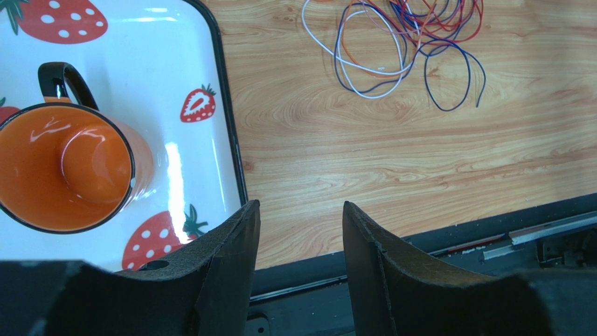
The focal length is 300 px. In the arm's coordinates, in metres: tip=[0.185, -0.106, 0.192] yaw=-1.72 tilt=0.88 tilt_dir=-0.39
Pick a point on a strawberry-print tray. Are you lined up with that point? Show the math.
Strawberry-print tray: at (140, 45)
Spot straight below the gripper: (254, 183)
Offset right in the picture ≈ -0.112 m
Offset up in the picture ≈ 0.135 m
Picture right, in the arm's axes = (cos(yaw), sin(yaw)) = (cos(-1.72), sin(-1.72)) = (-0.149, -0.989)
Picture up, in the arm's axes = (-sin(yaw), cos(yaw)) = (0.989, -0.149)
Move = offset right × picture right + offset up × picture up = -0.112 × (-0.149, -0.989) + 0.135 × (0.989, -0.149) = (0.150, 0.091) m
Goal = tip + move = (0.185, -0.106) + (0.150, 0.091) = (0.335, -0.015) m
Length of the move = √(0.150² + 0.091²) = 0.175 m
Lined up (within 0.02 m)? 0.175 ≥ 0.02, so no
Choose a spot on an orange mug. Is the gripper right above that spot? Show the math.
Orange mug: at (77, 159)
Spot straight below the gripper: (254, 183)
Offset right in the picture ≈ -0.162 m
Offset up in the picture ≈ 0.024 m
Picture right, in the arm's axes = (cos(yaw), sin(yaw)) = (cos(-1.72), sin(-1.72)) = (-0.149, -0.989)
Picture up, in the arm's axes = (-sin(yaw), cos(yaw)) = (0.989, -0.149)
Move = offset right × picture right + offset up × picture up = -0.162 × (-0.149, -0.989) + 0.024 × (0.989, -0.149) = (0.048, 0.157) m
Goal = tip + move = (0.185, -0.106) + (0.048, 0.157) = (0.233, 0.051) m
Length of the move = √(0.048² + 0.157²) = 0.164 m
Lined up (within 0.02 m)? 0.164 ≥ 0.02, so no
